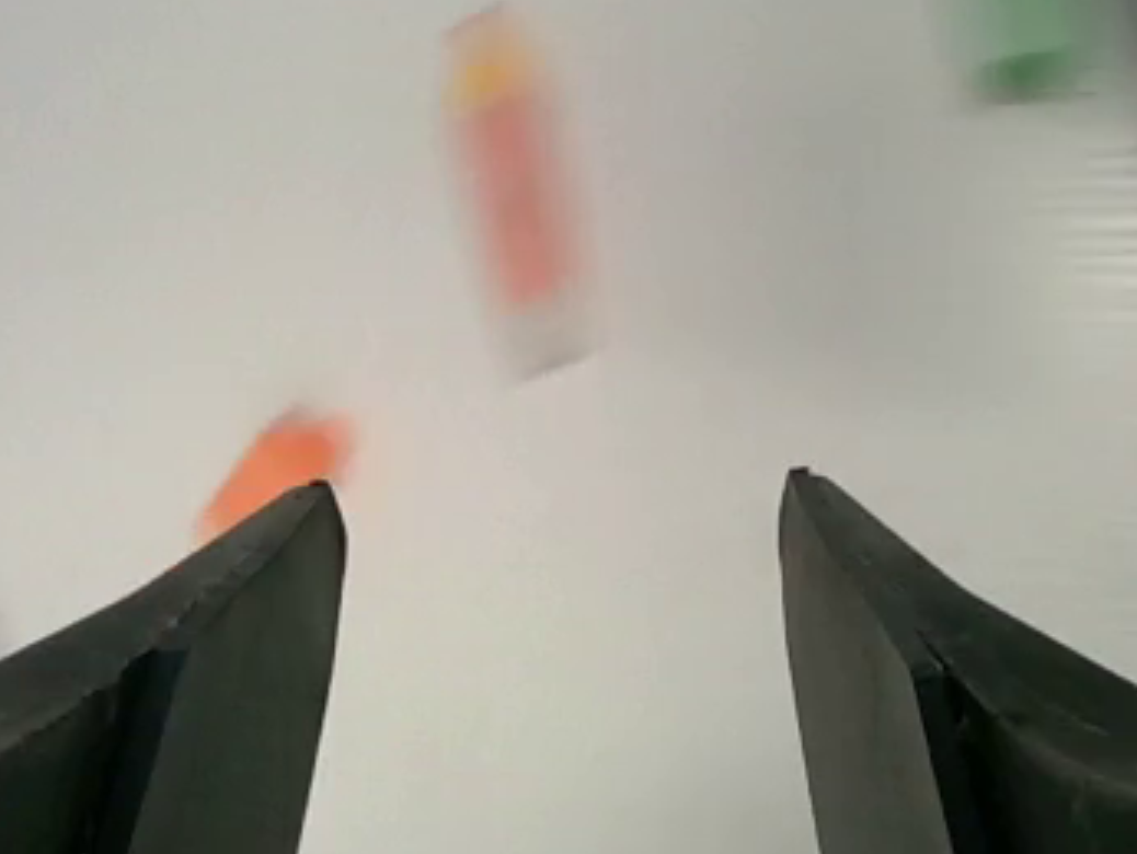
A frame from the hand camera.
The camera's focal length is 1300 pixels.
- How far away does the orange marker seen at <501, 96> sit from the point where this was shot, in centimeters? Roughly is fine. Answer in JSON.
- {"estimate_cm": 36}
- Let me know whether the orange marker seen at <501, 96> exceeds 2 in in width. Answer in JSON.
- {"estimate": false}
